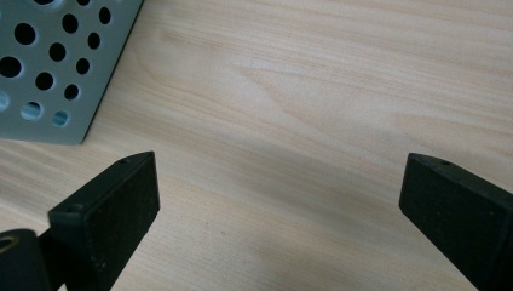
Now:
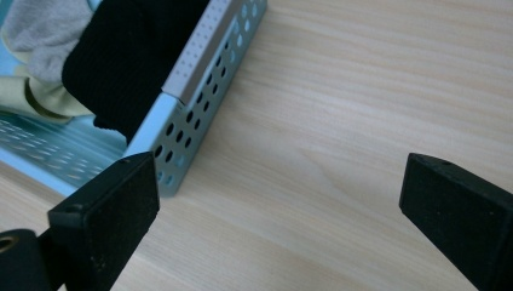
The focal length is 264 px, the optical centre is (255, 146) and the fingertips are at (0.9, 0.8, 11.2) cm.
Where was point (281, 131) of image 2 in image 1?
[214, 47]
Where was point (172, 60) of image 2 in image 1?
out of view
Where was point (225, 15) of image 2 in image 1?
out of view
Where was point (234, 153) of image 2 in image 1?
[155, 81]
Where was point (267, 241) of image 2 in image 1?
[200, 189]
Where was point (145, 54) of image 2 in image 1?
out of view
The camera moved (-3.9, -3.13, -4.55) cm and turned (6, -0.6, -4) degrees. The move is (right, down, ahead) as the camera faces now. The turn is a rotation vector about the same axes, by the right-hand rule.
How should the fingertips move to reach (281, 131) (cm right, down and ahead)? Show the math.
Same point in image 1: (214, 47)
Lens distortion: small
Without the rotation = (214, 47) rotated by (-6, 0.6, 4) degrees = (224, 75)
Shift in x = 224 - 281 = -57 px
Pixels from centre = 224 - 255 = -31 px
Depth = (focal length × move right - pixels from centre × move ahead) / shift = (264 × (-3.9) - (-31) × (-4.55)) / (-57) = (-1029.6 - 141.05) / (-57) = -1170.65 / (-57) = 20.5 cm
Right of the camera = (x - centre x) × depth / focal length = (281 - 255) × 20.5 / 264 = 2.0 cm
Down from the camera = (y - centre y) × depth / focal length = (131 - 146) × 20.5 / 264 = -1.2 cm
Offset = (right, down, depth) - fingertips = (2.0, -1.2, 20.5) - (0.9, 0.8, 11.2) = (1.1, -2.0, 9.3) cm
Between the fingers? no
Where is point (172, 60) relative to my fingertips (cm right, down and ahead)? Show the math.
Same point in image 1: out of view, so can't triangulate
Estimated depth ≈ 19.7 cm
Right of the camera = (x - centre x) × depth / focal length = (172 - 255) × 19.7 / 264 = -6.2 cm
Down from the camera = (y - centre y) × depth / focal length = (60 - 146) × 19.7 / 264 = -6.4 cm
Offset = (right, down, depth) - fingertips = (-6.2, -6.4, 19.7) - (0.9, 0.8, 11.2) = (-7.1, -7.2, 8.5) cm
Between the fingers? no
